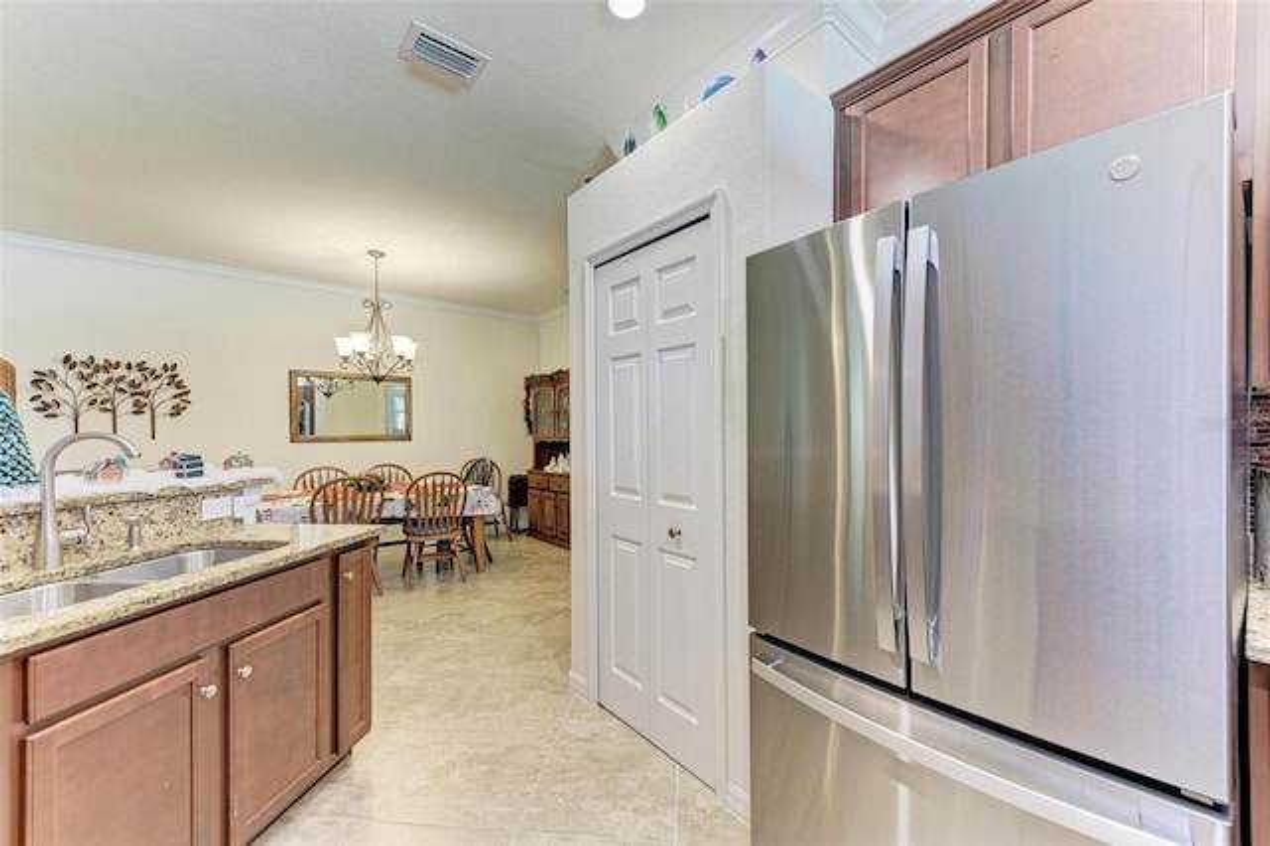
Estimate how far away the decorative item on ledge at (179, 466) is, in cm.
210.4
